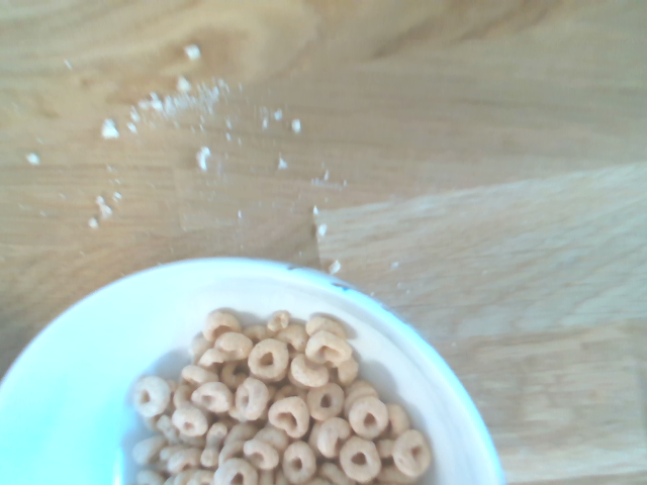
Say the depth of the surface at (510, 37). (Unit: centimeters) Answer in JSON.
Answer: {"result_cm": 20.9}
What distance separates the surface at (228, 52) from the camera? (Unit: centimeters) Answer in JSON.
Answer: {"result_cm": 22.3}
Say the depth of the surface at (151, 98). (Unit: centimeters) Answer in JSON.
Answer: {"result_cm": 22.6}
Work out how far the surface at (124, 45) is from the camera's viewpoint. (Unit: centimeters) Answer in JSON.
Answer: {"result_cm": 22.9}
